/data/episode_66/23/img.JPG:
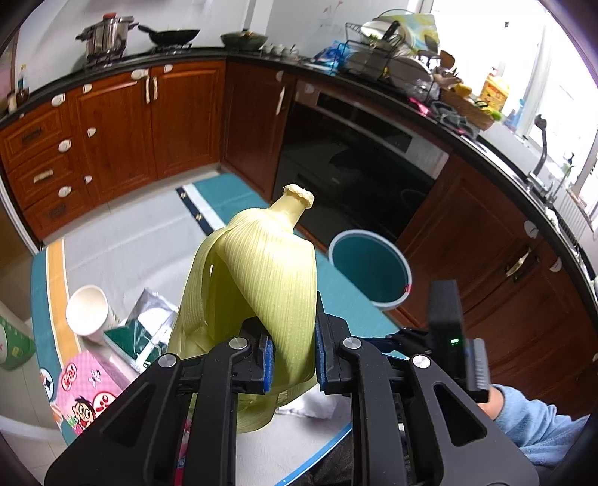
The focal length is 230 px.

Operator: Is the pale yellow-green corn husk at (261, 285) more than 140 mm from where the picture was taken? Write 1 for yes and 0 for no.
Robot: 0
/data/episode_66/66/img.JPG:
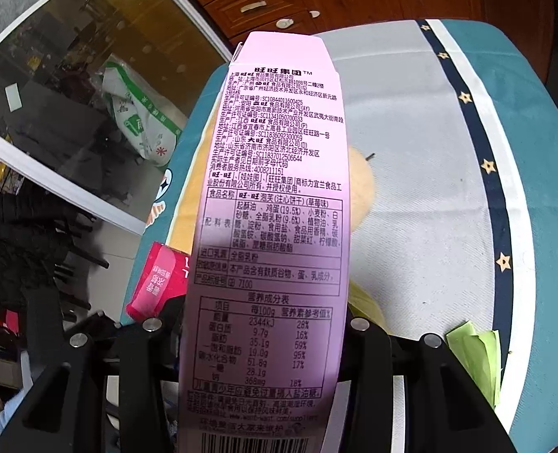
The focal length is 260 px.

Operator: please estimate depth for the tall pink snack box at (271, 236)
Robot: ~78 mm.
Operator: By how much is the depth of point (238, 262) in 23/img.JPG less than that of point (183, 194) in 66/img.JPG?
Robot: 246 mm.
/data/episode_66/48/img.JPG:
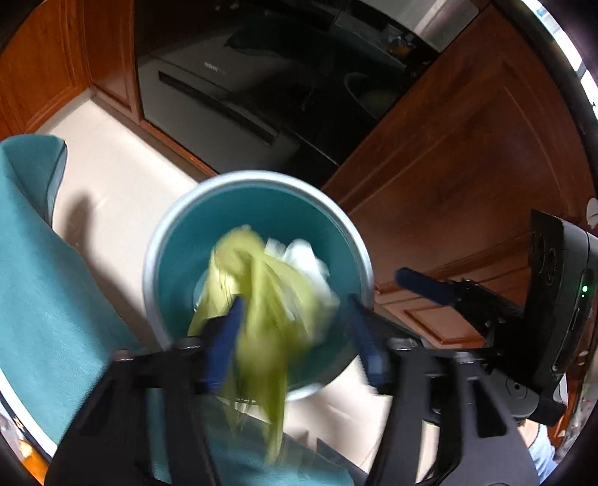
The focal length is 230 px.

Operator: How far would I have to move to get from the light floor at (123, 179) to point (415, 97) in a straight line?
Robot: ~800 mm.
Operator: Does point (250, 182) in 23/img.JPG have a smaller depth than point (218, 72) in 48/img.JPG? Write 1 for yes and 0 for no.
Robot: 0
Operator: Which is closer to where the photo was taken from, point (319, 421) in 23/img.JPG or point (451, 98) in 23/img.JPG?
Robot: Point (319, 421) in 23/img.JPG.
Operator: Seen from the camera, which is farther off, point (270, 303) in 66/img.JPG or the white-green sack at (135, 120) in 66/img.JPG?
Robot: The white-green sack at (135, 120) in 66/img.JPG.
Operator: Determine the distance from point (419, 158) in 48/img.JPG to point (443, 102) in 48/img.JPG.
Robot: ~93 mm.
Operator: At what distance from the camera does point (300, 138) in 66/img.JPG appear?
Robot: ~86 mm.
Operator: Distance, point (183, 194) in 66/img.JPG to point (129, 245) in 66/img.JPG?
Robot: ~1062 mm.
